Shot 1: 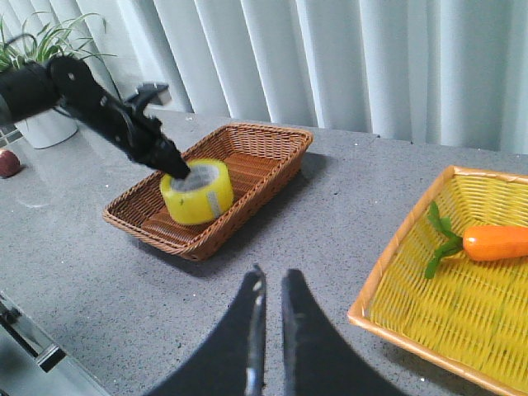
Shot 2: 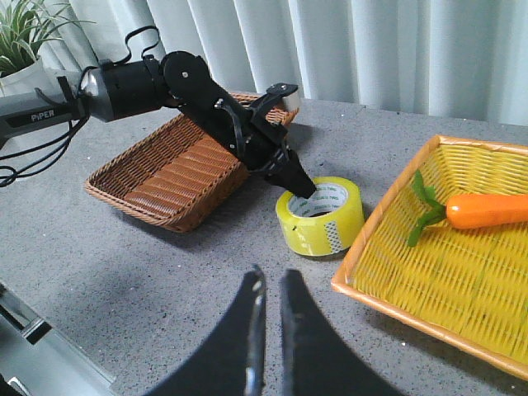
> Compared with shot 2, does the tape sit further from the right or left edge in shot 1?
Right.
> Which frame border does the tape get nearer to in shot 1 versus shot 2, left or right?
Left.
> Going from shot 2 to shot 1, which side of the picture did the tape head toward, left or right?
Left.
